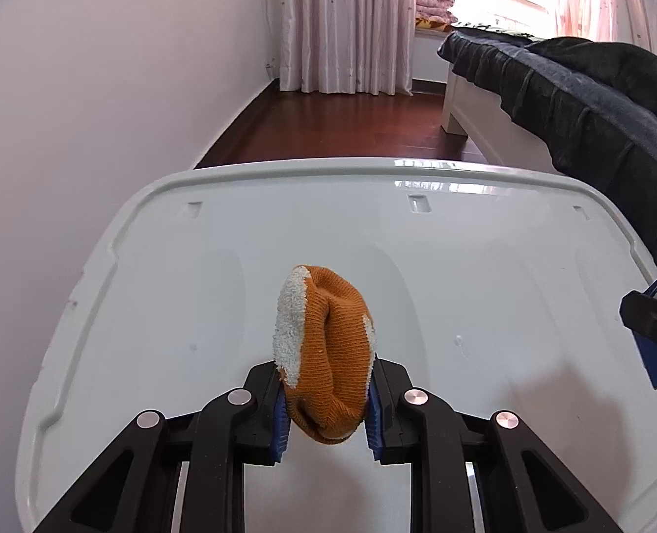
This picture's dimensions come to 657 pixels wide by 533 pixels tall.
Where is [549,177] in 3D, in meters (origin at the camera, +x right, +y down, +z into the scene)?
(0.294, -0.120, 0.312)

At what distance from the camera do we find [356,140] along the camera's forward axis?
3.883ft

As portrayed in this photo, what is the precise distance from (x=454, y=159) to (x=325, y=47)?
101.4cm

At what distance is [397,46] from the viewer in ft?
4.55

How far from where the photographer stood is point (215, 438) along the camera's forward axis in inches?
2.38

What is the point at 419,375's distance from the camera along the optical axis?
16.9 centimetres

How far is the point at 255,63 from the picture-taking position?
1.28 meters

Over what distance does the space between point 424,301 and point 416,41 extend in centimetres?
189.2

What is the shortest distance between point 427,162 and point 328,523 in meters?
0.34

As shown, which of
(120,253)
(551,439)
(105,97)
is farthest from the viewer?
(105,97)

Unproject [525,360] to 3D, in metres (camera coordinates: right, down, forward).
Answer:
(0.134, 0.064, 0.167)

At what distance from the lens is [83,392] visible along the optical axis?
0.15 m

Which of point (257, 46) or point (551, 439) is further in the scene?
point (257, 46)

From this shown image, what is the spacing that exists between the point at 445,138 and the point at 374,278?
1258mm

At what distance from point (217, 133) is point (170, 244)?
3.168 feet

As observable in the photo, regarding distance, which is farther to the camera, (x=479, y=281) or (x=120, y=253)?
(x=120, y=253)

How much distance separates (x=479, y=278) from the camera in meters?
0.22

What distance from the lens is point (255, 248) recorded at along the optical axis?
0.24 meters

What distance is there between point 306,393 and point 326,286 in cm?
3.5

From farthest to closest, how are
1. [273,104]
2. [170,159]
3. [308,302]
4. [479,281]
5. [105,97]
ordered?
[273,104] > [170,159] > [105,97] > [479,281] > [308,302]

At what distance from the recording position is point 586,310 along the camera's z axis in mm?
188

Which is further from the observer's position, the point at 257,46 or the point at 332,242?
the point at 257,46

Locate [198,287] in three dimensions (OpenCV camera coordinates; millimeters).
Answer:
(-100, 16, 217)
